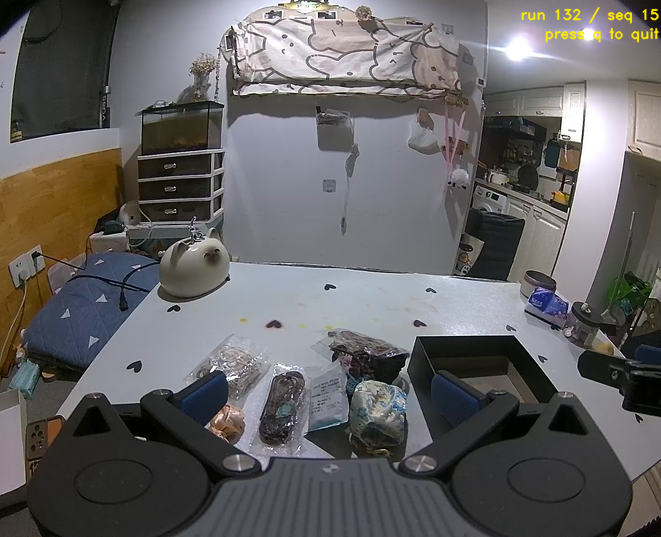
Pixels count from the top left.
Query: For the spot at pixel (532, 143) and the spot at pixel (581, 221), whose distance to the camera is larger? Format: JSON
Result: {"estimate": "spot at pixel (532, 143)"}
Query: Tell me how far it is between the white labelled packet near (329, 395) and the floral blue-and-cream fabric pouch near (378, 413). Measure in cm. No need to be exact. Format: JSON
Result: {"estimate_cm": 7}
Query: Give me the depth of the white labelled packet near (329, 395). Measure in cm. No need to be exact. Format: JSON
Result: {"estimate_cm": 38}
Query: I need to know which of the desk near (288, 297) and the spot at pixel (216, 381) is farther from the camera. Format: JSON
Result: {"estimate": "desk near (288, 297)"}
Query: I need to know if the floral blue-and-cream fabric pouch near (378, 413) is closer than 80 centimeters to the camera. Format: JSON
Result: {"estimate": true}
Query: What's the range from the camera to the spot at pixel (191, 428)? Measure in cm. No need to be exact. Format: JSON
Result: {"estimate_cm": 7}
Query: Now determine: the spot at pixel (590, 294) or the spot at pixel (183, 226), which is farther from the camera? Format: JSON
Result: {"estimate": "spot at pixel (590, 294)"}
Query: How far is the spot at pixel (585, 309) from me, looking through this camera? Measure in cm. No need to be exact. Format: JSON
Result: {"estimate_cm": 56}
